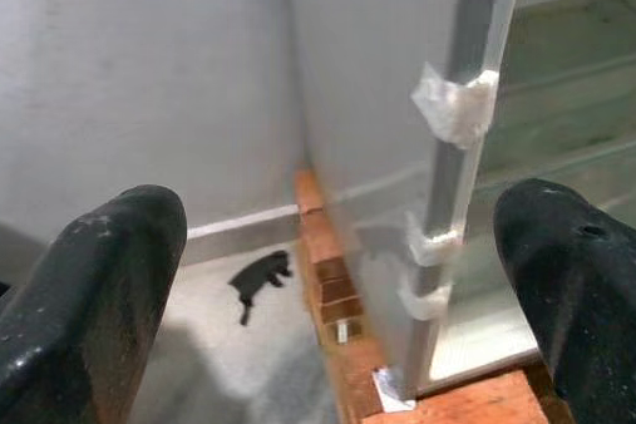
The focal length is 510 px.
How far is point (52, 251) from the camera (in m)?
0.070
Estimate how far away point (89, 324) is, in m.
0.060
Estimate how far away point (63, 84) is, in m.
0.691
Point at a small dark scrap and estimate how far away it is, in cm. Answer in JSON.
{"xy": [264, 271], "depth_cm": 95.7}
